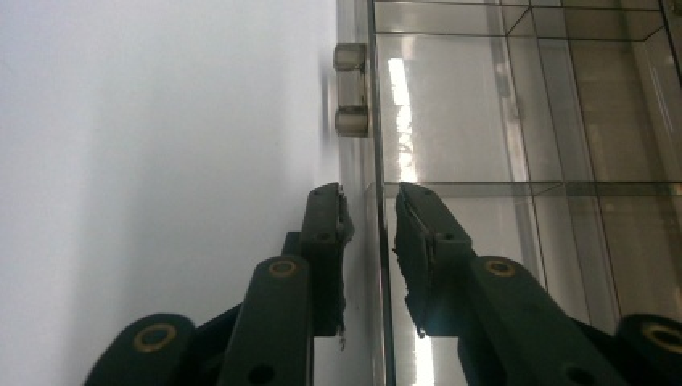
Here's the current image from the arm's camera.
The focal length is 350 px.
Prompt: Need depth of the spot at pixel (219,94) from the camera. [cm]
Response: About 13.6 centimetres

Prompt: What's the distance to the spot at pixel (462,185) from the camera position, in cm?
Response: About 13.7 centimetres

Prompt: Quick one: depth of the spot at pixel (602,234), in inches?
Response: About 5.4 inches

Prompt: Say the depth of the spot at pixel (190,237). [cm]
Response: About 12.3 centimetres

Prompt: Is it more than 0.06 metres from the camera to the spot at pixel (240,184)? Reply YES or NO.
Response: YES

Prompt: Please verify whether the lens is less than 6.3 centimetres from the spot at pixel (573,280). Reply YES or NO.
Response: NO

